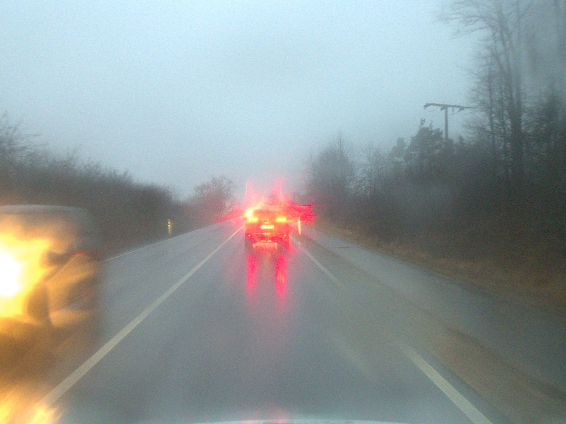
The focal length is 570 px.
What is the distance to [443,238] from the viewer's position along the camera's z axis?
816 inches

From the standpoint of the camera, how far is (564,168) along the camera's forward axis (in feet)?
111

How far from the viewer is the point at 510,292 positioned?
39.4ft

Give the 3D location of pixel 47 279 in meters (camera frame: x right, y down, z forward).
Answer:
(-3.00, 0.82, 7.25)

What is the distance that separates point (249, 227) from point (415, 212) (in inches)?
1117

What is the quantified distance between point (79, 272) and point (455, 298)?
23.6ft

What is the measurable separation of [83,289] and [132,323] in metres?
1.15

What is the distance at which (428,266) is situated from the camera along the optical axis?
17.7 m

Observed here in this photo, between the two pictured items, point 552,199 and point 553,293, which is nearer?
point 553,293

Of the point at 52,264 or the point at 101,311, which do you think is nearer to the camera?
the point at 52,264

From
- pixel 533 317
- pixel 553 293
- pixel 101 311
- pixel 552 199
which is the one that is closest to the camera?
pixel 101 311

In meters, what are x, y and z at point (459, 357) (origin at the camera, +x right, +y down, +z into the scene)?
(2.00, 1.57, 6.51)

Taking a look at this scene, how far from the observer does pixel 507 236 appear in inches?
635

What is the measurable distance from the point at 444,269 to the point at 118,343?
39.2 ft

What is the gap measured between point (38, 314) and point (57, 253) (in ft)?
2.54

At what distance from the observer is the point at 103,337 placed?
6.62 meters

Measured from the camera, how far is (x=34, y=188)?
35.6 metres

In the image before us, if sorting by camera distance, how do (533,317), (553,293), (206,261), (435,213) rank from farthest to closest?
(435,213)
(206,261)
(553,293)
(533,317)

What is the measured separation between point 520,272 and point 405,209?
39195 millimetres

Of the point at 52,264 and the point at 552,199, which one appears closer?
the point at 52,264

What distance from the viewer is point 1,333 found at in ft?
23.1

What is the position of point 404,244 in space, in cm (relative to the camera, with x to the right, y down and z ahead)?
(529, 135, 2486)

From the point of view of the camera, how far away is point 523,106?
3190 centimetres
